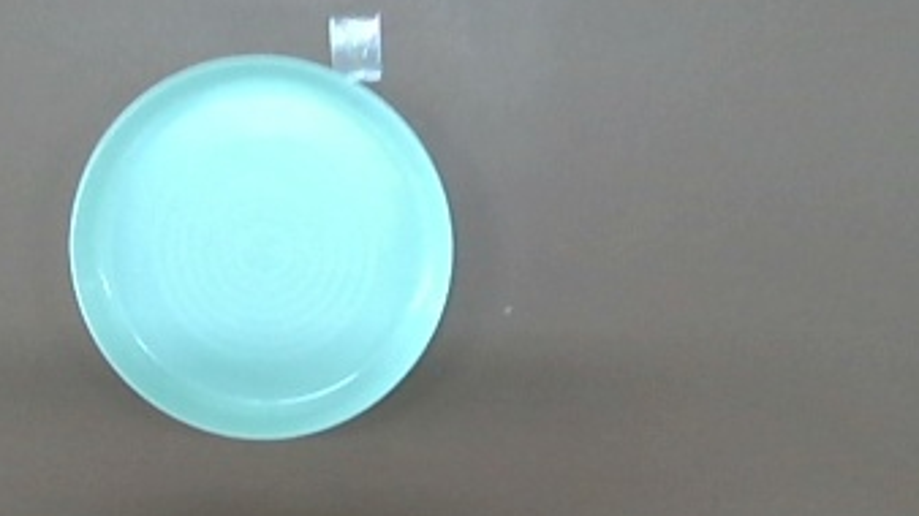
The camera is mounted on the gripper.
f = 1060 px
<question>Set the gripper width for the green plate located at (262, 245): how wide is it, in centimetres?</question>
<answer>Roughly 18.5 centimetres.</answer>
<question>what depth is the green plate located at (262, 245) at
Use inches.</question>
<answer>Maybe 20.6 inches.</answer>
